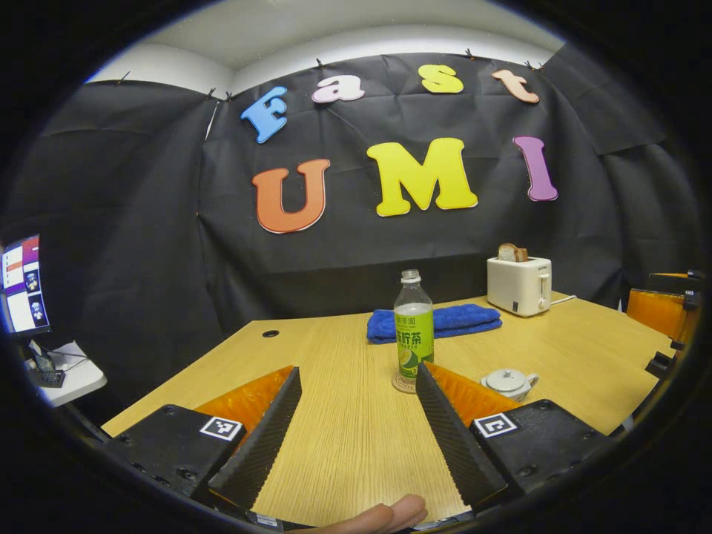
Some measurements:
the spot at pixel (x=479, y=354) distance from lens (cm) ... 40.6
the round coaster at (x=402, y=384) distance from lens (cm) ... 34.7
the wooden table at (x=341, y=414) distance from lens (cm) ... 28.4
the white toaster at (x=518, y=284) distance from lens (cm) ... 55.5
